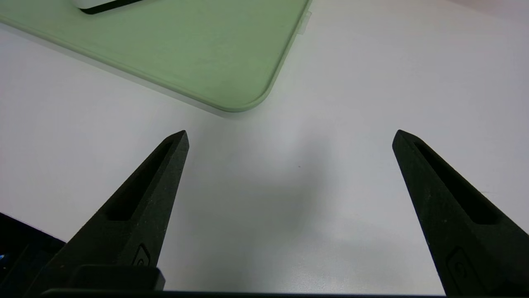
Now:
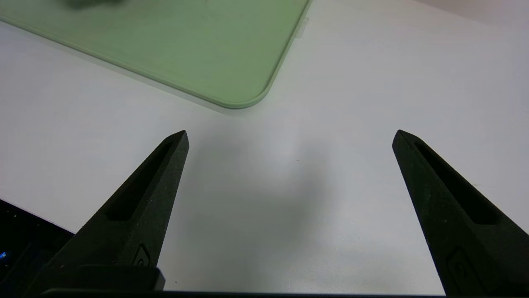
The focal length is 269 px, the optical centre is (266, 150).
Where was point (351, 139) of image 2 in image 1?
[354, 143]
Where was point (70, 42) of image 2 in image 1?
[63, 41]
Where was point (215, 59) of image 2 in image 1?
[213, 59]
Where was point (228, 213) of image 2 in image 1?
[227, 221]
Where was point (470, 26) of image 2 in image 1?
[482, 20]
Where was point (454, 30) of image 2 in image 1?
[465, 24]
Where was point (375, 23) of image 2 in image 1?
[382, 18]
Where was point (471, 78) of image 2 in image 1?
[482, 77]
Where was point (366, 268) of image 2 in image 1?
[367, 277]
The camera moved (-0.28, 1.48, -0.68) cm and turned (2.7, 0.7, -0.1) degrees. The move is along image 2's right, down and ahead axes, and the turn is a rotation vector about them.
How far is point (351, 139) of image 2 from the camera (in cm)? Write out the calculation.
Same point in image 1: (354, 143)
Lens distortion: small
Corrected for the turn = (354, 143) rotated by (-2.7, -0.7, 0.1) degrees = (350, 156)
Disparity in y = 156 - 139 = 17 px
Pixels from centre = 156 - 150 = 6 px
Depth = (focal length * move down - pixels from centre * move ahead) / disparity = (269 * 1.48 - 6 * (-0.68)) / 17 = (398.12 - (-4.08)) / 17 = 402.2 / 17 = 23.7 cm
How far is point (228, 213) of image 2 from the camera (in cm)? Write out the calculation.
Same point in image 1: (227, 221)
Lens distortion: small
Corrected for the turn = (227, 221) rotated by (-2.7, -0.7, 0.1) degrees = (223, 235)
Disparity in y = 235 - 213 = 22 px
Pixels from centre = 235 - 150 = 85 px
Depth = (focal length * move down - pixels from centre * move ahead) / disparity = (269 * 1.48 - 85 * (-0.68)) / 22 = (398.12 - (-57.8)) / 22 = 455.92 / 22 = 20.7 cm
